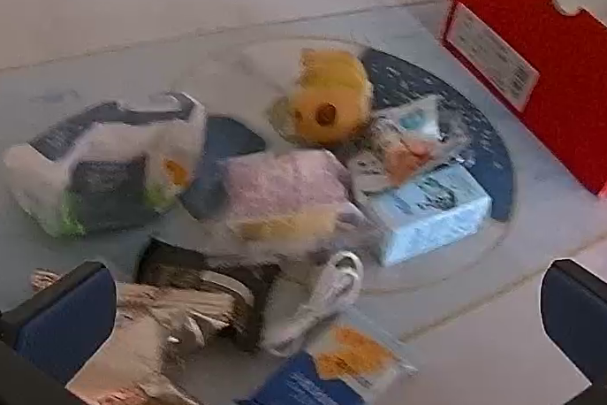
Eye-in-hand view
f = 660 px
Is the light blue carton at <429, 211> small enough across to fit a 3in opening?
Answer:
Yes
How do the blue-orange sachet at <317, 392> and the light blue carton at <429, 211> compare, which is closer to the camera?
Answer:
The blue-orange sachet
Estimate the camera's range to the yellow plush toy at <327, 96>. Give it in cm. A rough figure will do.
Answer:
About 41cm
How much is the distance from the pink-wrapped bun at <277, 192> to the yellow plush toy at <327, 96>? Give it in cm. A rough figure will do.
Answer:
About 10cm
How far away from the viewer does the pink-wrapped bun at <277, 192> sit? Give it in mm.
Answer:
About 322mm
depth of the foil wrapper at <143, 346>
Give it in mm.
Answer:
About 249mm
